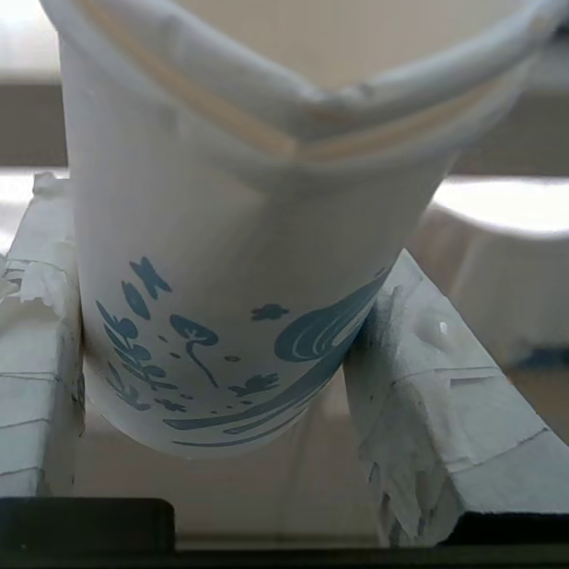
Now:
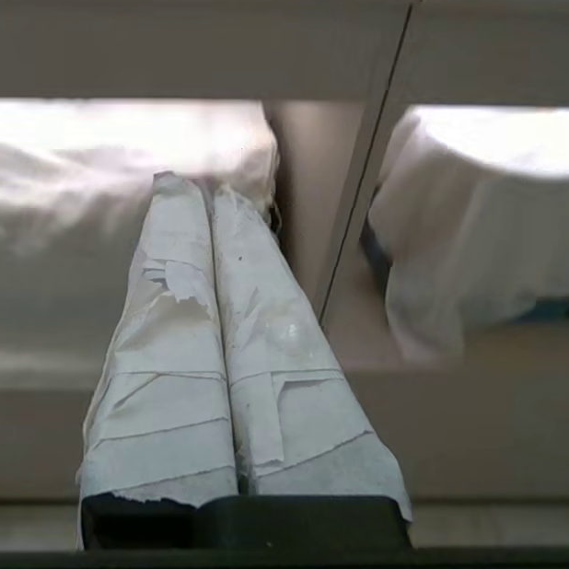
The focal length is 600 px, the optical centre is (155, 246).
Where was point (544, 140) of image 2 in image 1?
[535, 199]
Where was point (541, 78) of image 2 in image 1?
[520, 157]
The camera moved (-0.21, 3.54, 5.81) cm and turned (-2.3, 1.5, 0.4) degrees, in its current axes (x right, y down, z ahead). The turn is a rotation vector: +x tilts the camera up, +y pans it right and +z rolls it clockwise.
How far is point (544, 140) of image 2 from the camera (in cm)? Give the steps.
Same point in image 1: (535, 199)
Lens distortion: small
With the camera's turn undone = (535, 199) rotated by (2.3, -1.5, -0.4) degrees = (514, 173)
Disparity in y = 173 - 140 = 33 px
Pixels from centre = 173 - 246 = -73 px
Depth = (focal length * move down - pixels from centre * move ahead) / disparity = (600 * 3.54 - (-73) * 5.81) / 33 = (2124 - (-424.13)) / 33 = 2548.13 / 33 = 77.2 cm
